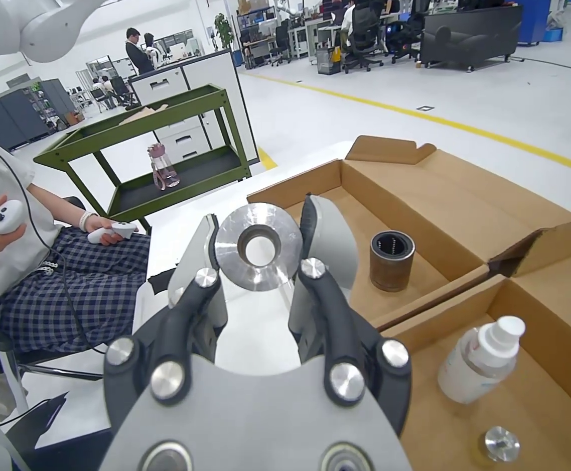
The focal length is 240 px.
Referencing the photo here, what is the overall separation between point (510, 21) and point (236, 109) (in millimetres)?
3729

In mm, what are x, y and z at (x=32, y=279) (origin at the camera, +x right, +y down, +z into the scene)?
(-620, 113, 527)

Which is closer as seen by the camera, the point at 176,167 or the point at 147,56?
the point at 176,167

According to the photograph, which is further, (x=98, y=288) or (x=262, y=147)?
(x=262, y=147)

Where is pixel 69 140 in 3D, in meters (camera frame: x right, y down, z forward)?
(-0.865, -0.375, 0.843)

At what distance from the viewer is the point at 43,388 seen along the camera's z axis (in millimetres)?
651

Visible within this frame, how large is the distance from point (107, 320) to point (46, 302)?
0.458ft

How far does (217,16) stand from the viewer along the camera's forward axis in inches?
192.73

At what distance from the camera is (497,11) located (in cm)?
247.9

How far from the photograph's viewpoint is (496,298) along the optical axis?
27.6 cm

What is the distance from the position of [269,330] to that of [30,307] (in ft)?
1.868

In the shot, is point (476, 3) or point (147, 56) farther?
point (147, 56)

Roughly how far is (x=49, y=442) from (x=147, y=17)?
288.92 inches

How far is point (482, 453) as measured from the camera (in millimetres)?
208

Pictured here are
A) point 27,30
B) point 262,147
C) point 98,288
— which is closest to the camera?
point 27,30

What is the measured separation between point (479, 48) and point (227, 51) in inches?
126.20

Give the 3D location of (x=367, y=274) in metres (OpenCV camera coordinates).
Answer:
(0.121, 0.058, 0.373)

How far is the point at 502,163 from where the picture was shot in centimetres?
142.7

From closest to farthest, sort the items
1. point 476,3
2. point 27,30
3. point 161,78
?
point 27,30 < point 161,78 < point 476,3

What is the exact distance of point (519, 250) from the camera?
25.5 centimetres

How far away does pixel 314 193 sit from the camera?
20.64 inches

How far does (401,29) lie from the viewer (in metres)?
3.653

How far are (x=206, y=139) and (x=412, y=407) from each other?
2059 millimetres
